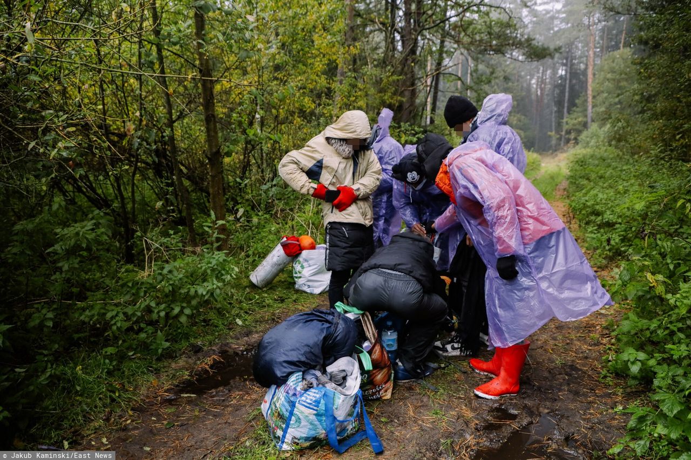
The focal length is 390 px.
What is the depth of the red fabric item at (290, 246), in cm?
471.9
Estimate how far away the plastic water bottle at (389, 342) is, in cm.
302.3
